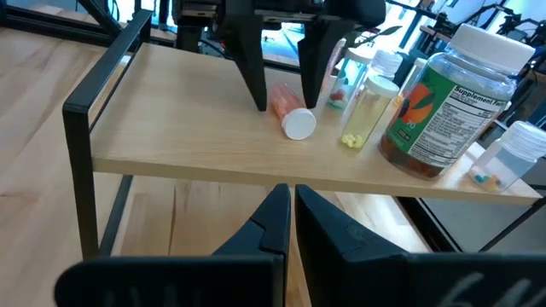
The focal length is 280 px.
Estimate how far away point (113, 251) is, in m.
0.26
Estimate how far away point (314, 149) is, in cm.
22.5
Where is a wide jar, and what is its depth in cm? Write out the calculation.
Location: (439, 107)
Endpoints: (418, 78), (489, 122)
Span in pixels = sqrt((489 - 418)^2 + (122 - 78)^2) = 84 px
Real span: about 5.9 cm
Distance from the camera = focal length * real span / span in pixels = 280 * 5.9 / 84 = 19.7 cm
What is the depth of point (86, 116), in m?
0.14
